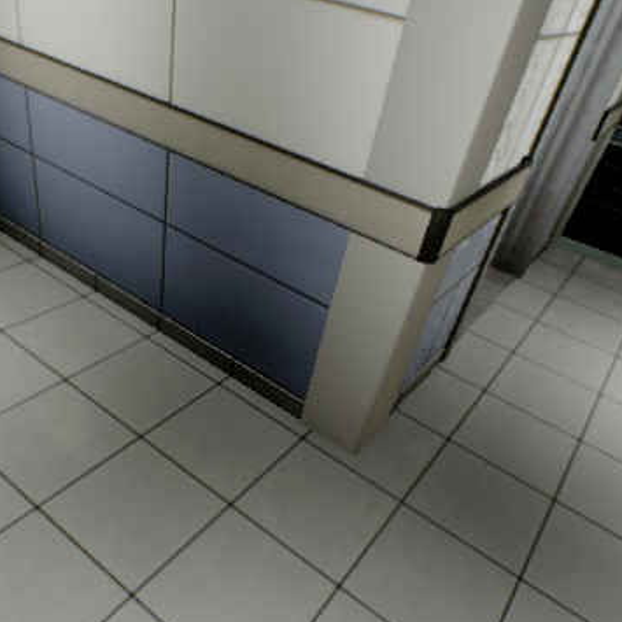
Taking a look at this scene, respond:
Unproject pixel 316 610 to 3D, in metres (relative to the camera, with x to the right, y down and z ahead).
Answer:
(0.02, 1.01, 1.81)

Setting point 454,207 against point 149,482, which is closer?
point 454,207

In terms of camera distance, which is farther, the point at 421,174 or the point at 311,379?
the point at 311,379

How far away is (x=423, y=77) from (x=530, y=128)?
890 mm

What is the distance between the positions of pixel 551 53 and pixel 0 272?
284cm

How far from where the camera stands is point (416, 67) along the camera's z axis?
1743 mm

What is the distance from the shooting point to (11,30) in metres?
2.72

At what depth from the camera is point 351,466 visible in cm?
239

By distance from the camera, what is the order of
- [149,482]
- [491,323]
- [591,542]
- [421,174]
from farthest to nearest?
1. [491,323]
2. [591,542]
3. [149,482]
4. [421,174]

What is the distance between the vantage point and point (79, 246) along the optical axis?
10.0 feet

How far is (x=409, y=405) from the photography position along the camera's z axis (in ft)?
9.24

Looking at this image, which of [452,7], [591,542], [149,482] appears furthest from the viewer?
[591,542]

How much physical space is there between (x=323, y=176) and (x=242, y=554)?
1.36 m

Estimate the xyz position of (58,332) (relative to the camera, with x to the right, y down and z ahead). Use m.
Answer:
(-1.28, 0.11, 2.74)

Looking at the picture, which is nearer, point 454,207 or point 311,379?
point 454,207

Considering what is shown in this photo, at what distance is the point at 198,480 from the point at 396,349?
3.06 feet

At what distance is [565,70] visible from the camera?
7.87ft

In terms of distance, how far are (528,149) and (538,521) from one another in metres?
1.59

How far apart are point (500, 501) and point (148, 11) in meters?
2.44

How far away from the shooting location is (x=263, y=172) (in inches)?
84.2

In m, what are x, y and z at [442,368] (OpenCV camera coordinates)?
(0.71, 0.33, 3.14)

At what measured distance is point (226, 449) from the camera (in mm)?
2321

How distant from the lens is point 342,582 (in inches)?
75.4
